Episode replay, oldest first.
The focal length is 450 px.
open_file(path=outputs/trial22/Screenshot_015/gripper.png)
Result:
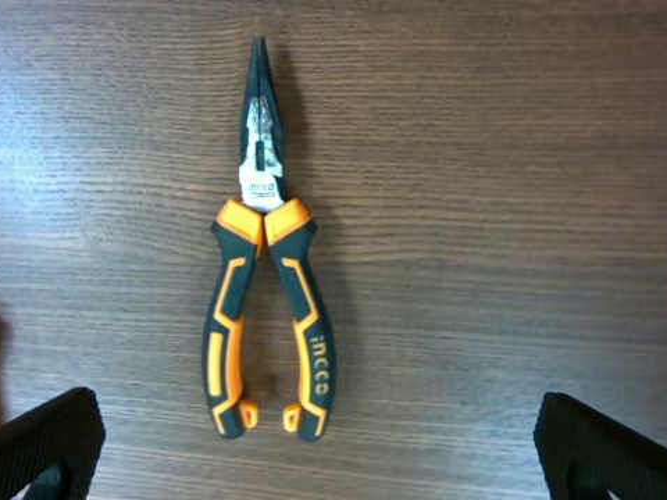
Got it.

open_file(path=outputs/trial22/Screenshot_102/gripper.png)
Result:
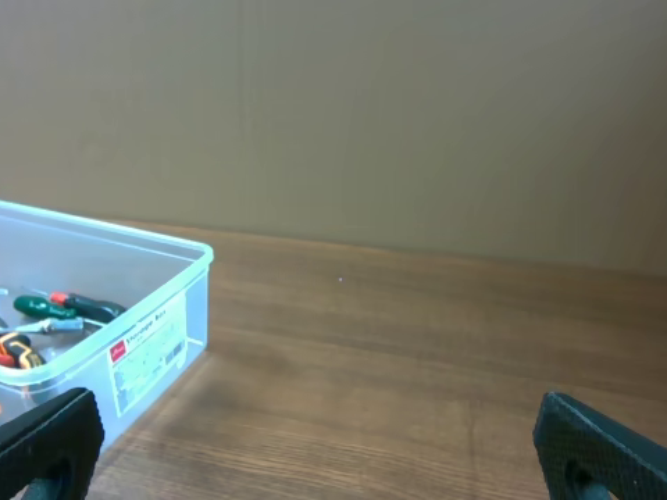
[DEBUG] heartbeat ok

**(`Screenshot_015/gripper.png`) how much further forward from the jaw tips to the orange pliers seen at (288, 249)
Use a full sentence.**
Looking down the gripper's axis, the fingertips are behind the orange pliers seen at (288, 249) by 3.5 in.

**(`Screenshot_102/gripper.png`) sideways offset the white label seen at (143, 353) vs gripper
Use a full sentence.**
The left/right gap between the gripper fingers and the white label seen at (143, 353) measures 4.8 in left.

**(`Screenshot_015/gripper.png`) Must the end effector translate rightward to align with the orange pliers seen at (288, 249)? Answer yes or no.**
no

